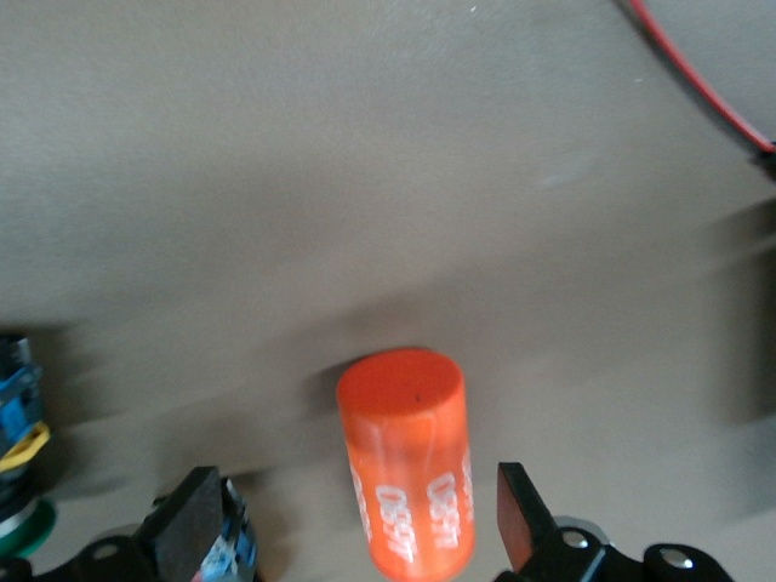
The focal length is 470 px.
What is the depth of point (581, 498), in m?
0.24
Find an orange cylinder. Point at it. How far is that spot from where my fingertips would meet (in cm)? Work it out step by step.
Where the fingertips would meet: at (362, 473), depth: about 16.4 cm
Orange cylinder: at (400, 397), depth: about 16.0 cm
Forward = object depth - fingertip depth = 16.0 - 16.4 = -0.4 cm
Right of the fingertips: about 1.3 cm
Down from the fingertips: about -2.8 cm
Distance = sqrt(forward^2 + right^2 + down^2) = sqrt((-0.4)^2 + 1.3^2 + (-2.8)^2) = 3.1 cm
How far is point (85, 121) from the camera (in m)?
0.14
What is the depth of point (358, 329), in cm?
18.4
